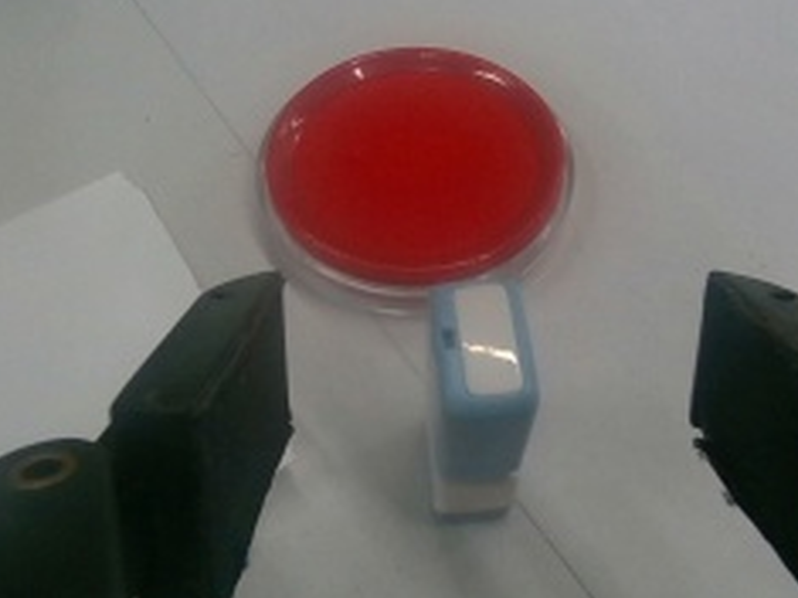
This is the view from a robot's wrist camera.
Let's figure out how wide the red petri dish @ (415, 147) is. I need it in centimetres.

7.6

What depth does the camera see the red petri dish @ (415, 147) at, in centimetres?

19.0

